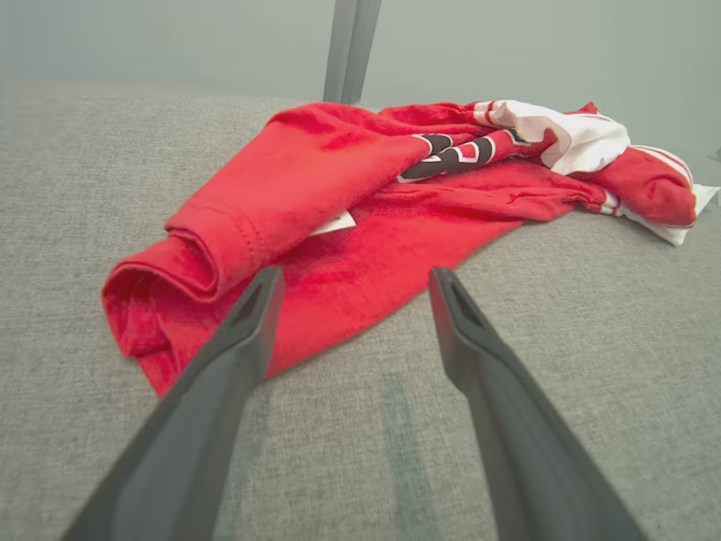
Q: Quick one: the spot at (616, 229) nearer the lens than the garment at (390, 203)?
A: no
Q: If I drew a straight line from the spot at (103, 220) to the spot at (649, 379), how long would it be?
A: ~0.245 m
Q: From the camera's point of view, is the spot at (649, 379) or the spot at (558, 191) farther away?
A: the spot at (558, 191)
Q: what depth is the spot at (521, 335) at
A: ~0.159 m
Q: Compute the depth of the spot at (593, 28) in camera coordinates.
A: ~0.604 m
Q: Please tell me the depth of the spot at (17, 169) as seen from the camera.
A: ~0.160 m
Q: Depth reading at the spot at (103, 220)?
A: ~0.151 m
